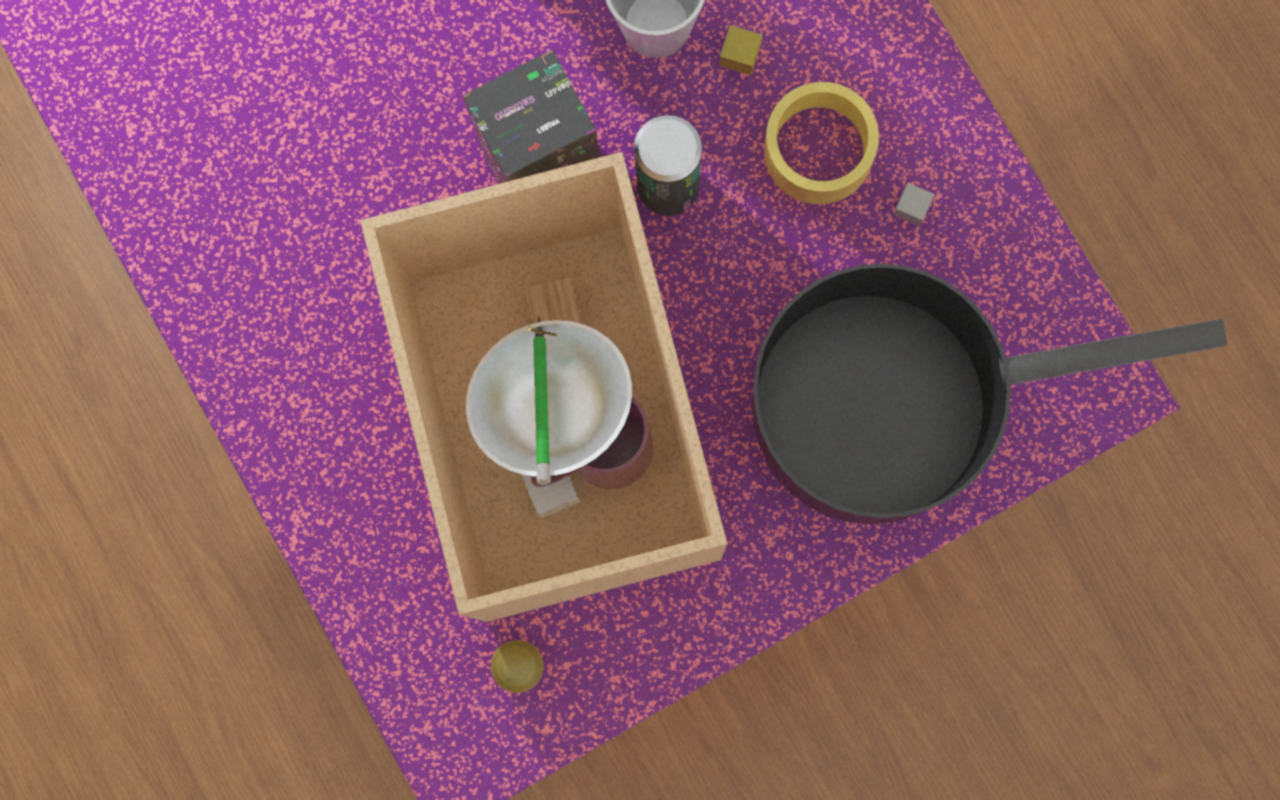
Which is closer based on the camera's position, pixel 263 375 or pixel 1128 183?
pixel 263 375

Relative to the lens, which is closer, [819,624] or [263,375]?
[263,375]

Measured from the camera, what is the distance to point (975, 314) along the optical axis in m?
1.66

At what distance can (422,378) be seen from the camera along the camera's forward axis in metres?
1.63

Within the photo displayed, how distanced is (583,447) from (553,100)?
0.27 m

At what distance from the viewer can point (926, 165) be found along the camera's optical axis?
177.8 centimetres

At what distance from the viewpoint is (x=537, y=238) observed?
1731 millimetres

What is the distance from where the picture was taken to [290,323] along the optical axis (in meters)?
1.77

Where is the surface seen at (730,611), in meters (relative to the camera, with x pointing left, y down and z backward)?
(-0.075, 0.174, -1.733)

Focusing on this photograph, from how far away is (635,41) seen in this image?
1742mm

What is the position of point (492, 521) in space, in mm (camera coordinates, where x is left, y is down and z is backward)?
(122, 101, -1743)

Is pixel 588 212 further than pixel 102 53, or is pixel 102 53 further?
pixel 102 53

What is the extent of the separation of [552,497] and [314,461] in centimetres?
20.8

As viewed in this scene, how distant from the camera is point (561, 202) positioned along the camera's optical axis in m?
1.63

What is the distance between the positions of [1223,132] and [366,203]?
3.996 feet

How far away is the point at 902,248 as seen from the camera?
5.805 ft

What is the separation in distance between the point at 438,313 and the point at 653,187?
22.2cm
